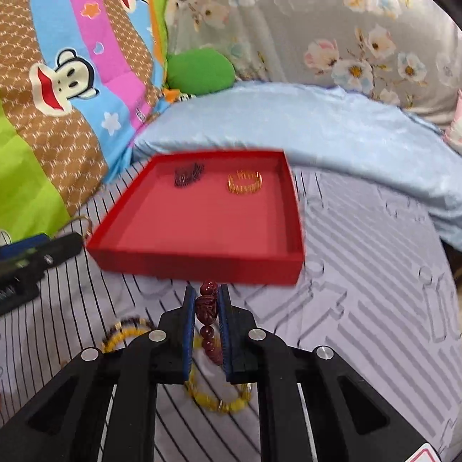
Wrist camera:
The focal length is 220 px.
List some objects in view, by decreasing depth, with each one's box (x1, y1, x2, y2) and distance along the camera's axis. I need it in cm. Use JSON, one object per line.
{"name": "green pillow", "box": [167, 48, 235, 96], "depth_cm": 80.3}
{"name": "gold bracelet", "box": [227, 170, 262, 194], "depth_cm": 36.4}
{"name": "gold bracelet", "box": [58, 215, 93, 241], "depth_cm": 33.1}
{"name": "red box", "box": [87, 150, 304, 285], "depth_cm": 29.7}
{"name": "gold bracelet", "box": [102, 327, 151, 353], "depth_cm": 19.4}
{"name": "gold bracelet", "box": [185, 366, 252, 414], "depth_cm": 14.9}

